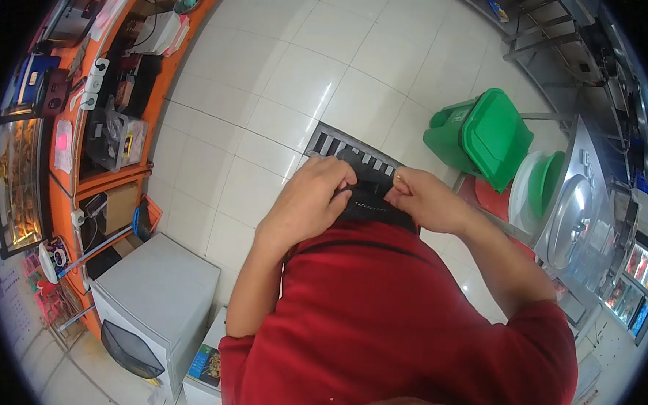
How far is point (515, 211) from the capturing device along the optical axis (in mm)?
802

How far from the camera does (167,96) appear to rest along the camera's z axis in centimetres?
117.2

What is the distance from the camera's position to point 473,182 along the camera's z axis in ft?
3.832

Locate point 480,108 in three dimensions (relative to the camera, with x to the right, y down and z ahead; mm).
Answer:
(653, -408, 712)

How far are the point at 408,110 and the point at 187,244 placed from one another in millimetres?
1804

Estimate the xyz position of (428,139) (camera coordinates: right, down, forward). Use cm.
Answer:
(63.1, -39.0, 122.1)

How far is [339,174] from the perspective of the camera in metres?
0.290

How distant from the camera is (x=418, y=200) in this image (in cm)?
28.0

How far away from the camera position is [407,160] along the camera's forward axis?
4.278 feet

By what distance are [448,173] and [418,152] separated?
0.800ft

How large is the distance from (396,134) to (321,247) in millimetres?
1166

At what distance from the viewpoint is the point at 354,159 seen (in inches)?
50.62

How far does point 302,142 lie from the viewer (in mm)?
1306

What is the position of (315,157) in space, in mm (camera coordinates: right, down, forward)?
(-12, -66, 328)

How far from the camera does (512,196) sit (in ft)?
2.620

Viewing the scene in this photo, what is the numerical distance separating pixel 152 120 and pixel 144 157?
263mm

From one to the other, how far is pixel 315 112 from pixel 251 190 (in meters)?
0.621
